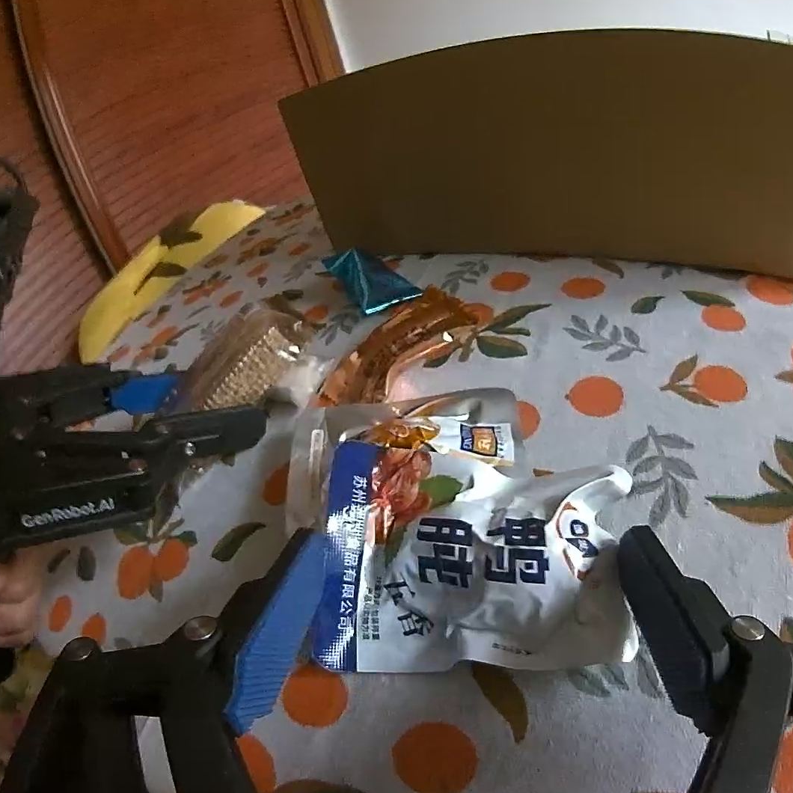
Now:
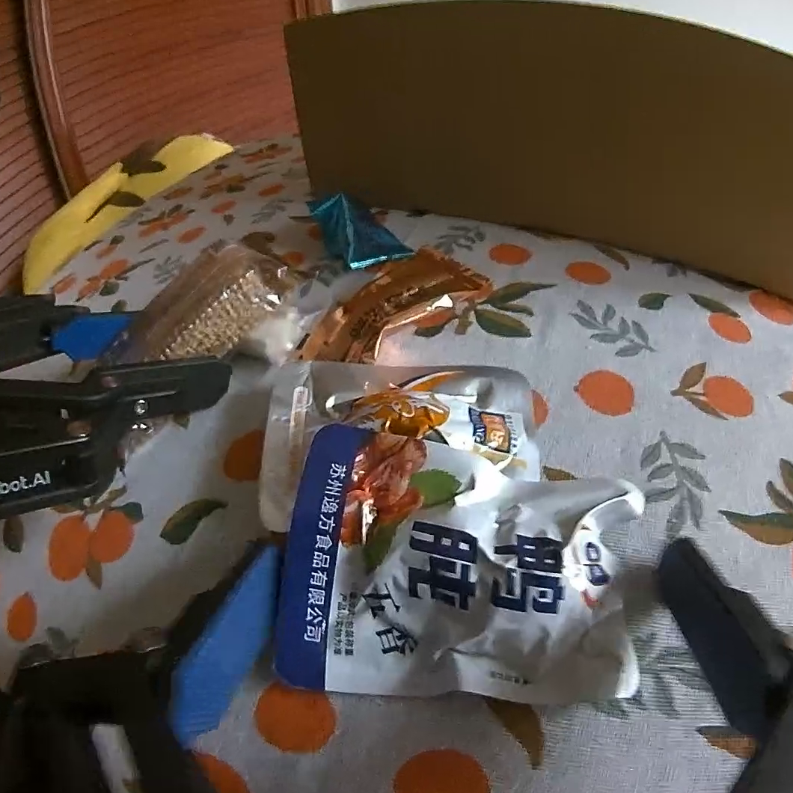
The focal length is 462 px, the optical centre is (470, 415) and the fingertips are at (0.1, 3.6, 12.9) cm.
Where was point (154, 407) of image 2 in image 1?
[202, 448]
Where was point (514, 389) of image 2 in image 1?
[502, 404]
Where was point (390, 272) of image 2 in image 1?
[397, 316]
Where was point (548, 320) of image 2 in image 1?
[543, 338]
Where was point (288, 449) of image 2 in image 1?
[308, 478]
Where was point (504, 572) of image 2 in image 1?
[494, 550]
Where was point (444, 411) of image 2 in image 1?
[435, 429]
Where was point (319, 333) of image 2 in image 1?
[339, 375]
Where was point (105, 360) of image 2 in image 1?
[160, 413]
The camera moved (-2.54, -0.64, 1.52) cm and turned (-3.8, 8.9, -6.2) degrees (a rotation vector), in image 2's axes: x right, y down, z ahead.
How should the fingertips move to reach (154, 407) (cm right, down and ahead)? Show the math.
In image 1: (202, 448)
Lens distortion: too large to triangulate
Estimated depth ≈ 11.6 cm
Right of the camera ≈ -9.5 cm
Down from the camera ≈ -0.2 cm
Offset = (right, down, depth) - fingertips = (-9.5, -0.2, 11.6) - (0.1, 3.6, 12.9) = (-9.6, -3.8, -1.3) cm
If I closed now, would that point be between the fingertips? no
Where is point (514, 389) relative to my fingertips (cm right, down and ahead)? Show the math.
In image 1: (502, 404)
Lens distortion: small
Without the rotation = (502, 404) rotated by (3.8, -8.9, 6.2) degrees = (433, 373)
Parallax in x = 433 - 514 = -81 px
Pixels from centre = 433 - 470 = -37 px
Depth = (focal length · move right - pixels from centre · move ahead) / parallax = (462 · (-2.54) - (-37) · 1.52) / (-81) = (-1173.48 - (-56.24)) / (-81) = -1117.24 / (-81) = 13.8 cm
Right of the camera = (x - centre x) · depth / focal length = (514 - 470) · 13.8 / 462 = 1.3 cm
Down from the camera = (y - centre y) · depth / focal length = (389 - 415) · 13.8 / 462 = -0.8 cm
Offset = (right, down, depth) - fingertips = (1.3, -0.8, 13.8) - (0.1, 3.6, 12.9) = (1.2, -4.4, 0.9) cm
If I closed now, would that point be between the fingertips? no
